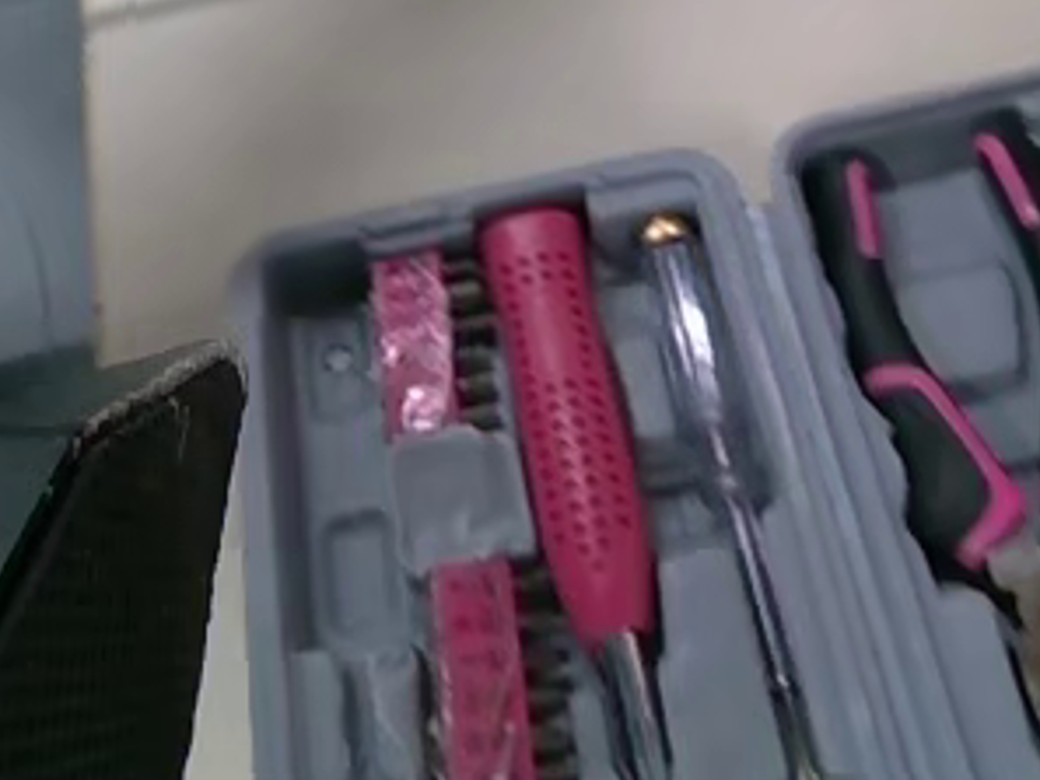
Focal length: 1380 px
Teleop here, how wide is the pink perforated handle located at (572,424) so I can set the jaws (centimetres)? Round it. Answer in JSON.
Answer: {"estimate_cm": 2}
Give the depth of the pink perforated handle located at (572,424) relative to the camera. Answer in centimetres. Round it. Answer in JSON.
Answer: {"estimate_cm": 29}
